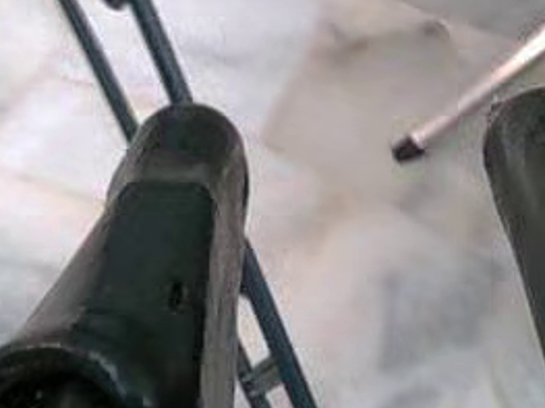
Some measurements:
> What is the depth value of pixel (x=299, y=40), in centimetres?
108.7 centimetres
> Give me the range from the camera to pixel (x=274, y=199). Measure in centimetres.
97.1 centimetres
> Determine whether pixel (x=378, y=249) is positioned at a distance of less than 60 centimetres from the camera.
no
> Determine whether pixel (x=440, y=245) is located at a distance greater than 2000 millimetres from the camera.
no
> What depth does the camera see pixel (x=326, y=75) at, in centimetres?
106.3 centimetres
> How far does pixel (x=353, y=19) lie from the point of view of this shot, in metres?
1.115 metres
